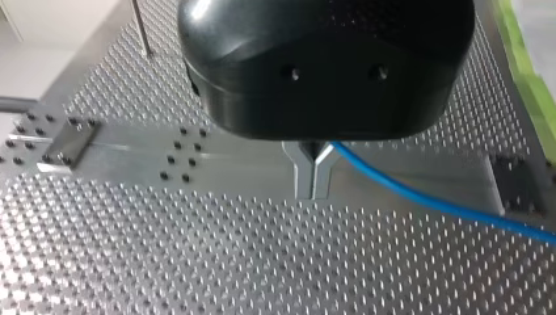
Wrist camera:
> Is the spot at <445, 301> nearer than 200 mm to the camera or not? True or false?
false
> Is the spot at <333, 290> nearer than 200 mm to the camera or not? True or false?
false
> Is the spot at <88, 62> nearer than 1300 mm to the camera or not? True or false?
true
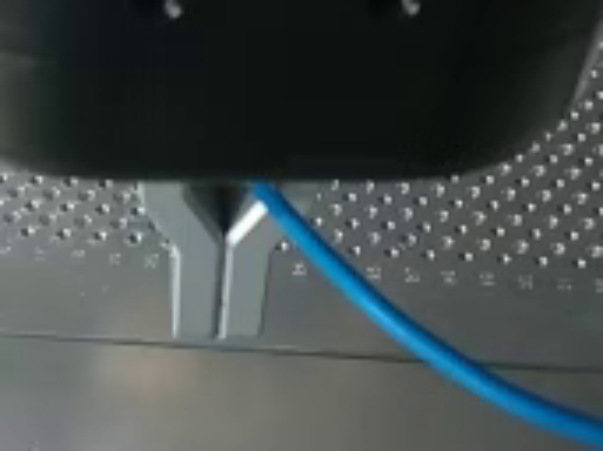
> Is the spot at <601, 118> nearer than 500 mm to the camera or not? True or false?
false
> Is the spot at <520, 332> nearer than 1000 mm to the camera or not? True or false?
true
> Is the spot at <565, 332> nearer than 900 mm to the camera or not? True or false?
true
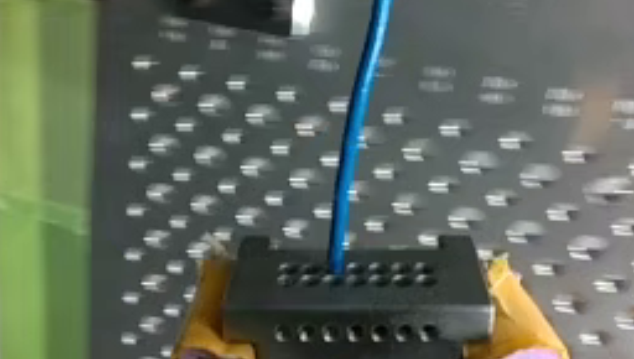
> Is the spot at <595, 181> nearer than 400 mm to the camera or not? True or false?
true
> Is the spot at <385, 137> nearer than 380 mm to the camera or not? True or false?
true
> Is the spot at <253, 347> nearer than 190 mm to the camera or not? True or false?
true
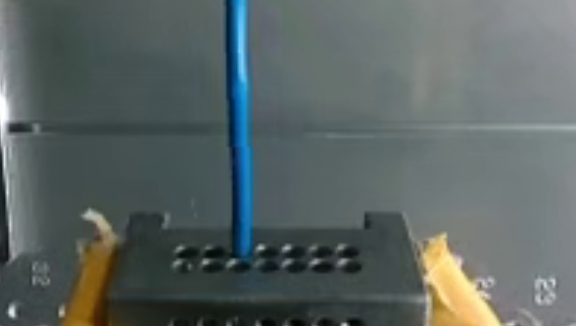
> Is the spot at <489, 104> nearer than 400 mm to the camera or not? True or false?
true
> Is the spot at <515, 130> nearer than 400 mm to the camera or not? True or false?
true
> Is the spot at <110, 7> nearer than 100 mm to the camera or not? True or false?
false
